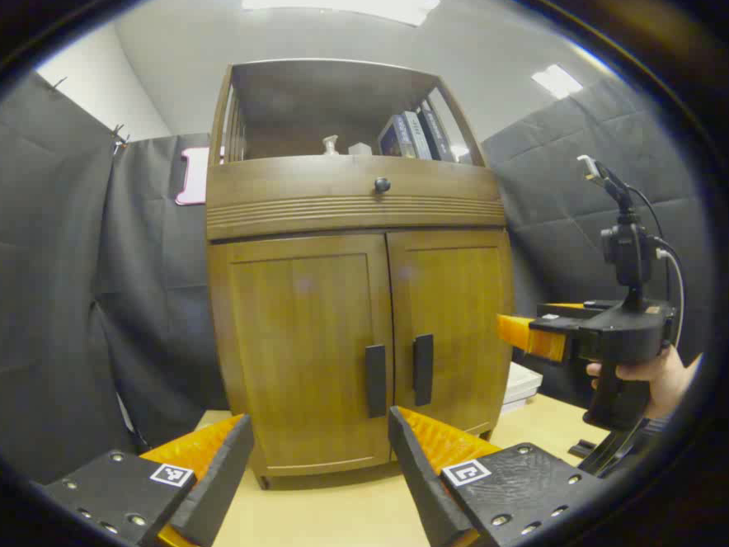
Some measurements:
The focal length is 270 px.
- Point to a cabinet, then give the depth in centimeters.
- (360, 205), 52 cm
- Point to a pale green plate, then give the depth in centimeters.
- no pale green plate in this image
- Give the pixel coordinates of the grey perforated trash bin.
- no grey perforated trash bin in view
